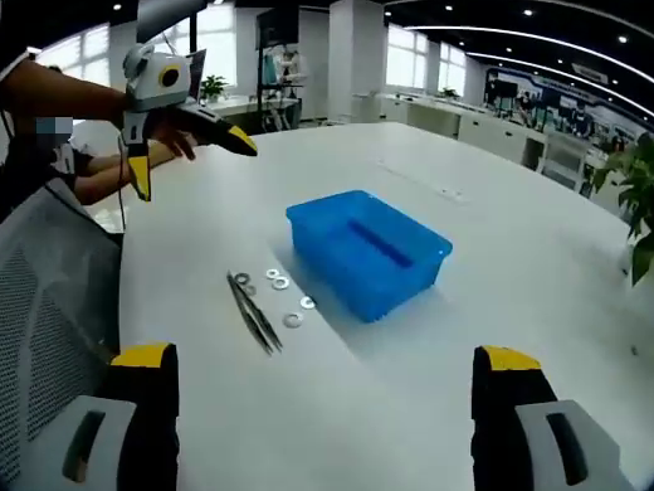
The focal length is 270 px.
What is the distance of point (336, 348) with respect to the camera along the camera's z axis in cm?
22.5

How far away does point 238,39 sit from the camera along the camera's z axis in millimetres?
3218

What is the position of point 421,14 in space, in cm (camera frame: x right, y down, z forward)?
(184.5, -443.3, 345.1)

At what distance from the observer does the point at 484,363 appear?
0.09 m

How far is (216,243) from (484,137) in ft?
9.00

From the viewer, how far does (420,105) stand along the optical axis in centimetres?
284.2

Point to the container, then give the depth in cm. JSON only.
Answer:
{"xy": [409, 280], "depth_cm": 23.7}

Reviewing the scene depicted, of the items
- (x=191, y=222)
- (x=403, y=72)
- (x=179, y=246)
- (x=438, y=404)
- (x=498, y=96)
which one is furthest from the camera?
(x=403, y=72)

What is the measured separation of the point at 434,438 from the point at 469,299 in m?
0.17

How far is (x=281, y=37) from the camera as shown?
157.2cm

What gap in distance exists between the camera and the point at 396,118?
321.0cm

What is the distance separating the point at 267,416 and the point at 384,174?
0.54 metres

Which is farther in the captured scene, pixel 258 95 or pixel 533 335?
pixel 258 95

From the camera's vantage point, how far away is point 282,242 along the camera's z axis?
0.36m

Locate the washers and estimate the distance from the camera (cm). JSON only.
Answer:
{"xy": [281, 282], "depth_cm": 29.2}

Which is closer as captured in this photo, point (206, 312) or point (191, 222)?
point (206, 312)

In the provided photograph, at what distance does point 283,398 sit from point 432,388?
12.0cm

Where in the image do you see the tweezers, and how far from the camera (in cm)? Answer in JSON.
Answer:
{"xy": [255, 314], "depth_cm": 25.3}

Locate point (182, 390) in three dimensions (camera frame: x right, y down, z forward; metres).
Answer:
(-0.120, 0.123, 0.175)

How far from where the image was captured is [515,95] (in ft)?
10.25
